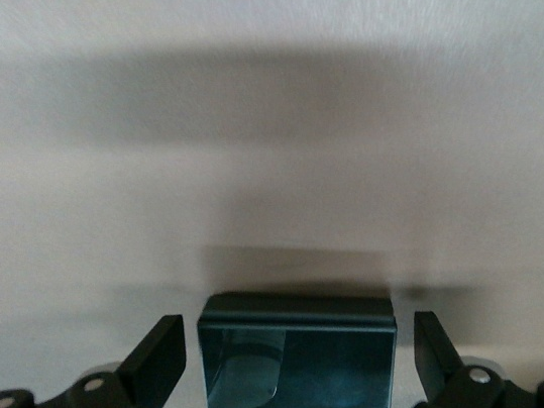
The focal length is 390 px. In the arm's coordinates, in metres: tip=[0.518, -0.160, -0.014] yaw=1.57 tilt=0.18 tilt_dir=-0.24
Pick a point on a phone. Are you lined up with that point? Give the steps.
Phone: pixel (297, 353)
Where the gripper would land: (299, 320)
Error right in the picture ≈ 0.002 m
Error up in the picture ≈ 0.006 m (measured parallel to the ground, though from here the point appears below the landing spot)
Picture right, in the arm's axes = (cos(yaw), sin(yaw)) = (cos(1.57), sin(1.57)) = (0.001, 1.000)
Picture up, in the arm's axes = (-sin(yaw), cos(yaw)) = (-1.000, 0.001)
Move = error right × picture right + error up × picture up = 0.002 × (0.001, 1.000) + 0.006 × (-1.000, 0.001) = (-0.006, 0.002) m
Goal = tip + move = (0.518, -0.160) + (-0.006, 0.002) = (0.512, -0.158) m
Distance to move = √((-0.006)² + 0.002²) = 0.006 m
Lined up (within 0.02 m)? 0.006 < 0.02, so yes
